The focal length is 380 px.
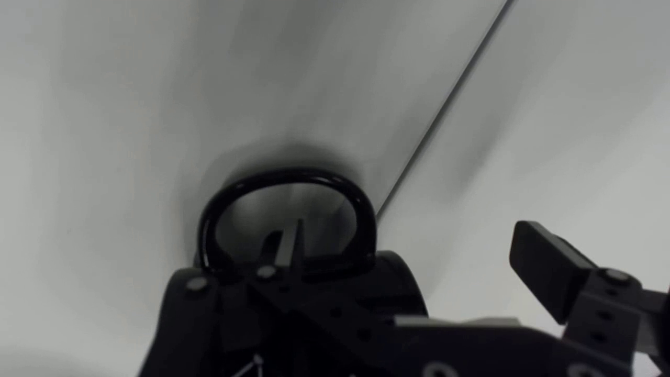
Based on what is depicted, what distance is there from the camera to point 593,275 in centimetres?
11.9

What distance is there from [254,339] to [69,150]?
4.58 inches

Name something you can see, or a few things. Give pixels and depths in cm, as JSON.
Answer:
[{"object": "mug handle", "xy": [293, 175], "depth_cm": 17.4}]

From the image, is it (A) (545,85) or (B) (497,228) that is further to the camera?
(B) (497,228)

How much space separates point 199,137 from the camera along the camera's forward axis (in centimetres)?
16.9

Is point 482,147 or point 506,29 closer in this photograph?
point 506,29

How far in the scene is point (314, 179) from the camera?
6.90 inches

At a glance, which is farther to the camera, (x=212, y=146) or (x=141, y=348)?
(x=141, y=348)

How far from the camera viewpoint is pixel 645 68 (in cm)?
19.6

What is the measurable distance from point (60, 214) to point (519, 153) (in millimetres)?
226

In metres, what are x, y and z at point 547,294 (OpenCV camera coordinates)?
(0.076, 0.038, 0.137)

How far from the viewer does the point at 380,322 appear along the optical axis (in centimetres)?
8.9

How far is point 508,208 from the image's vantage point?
0.727 feet

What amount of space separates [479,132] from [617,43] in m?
0.08

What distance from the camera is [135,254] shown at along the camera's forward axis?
0.19 m

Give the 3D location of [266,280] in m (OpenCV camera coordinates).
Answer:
(-0.020, 0.027, 0.111)

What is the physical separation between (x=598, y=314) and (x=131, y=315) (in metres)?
0.21

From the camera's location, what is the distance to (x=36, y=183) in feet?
0.54
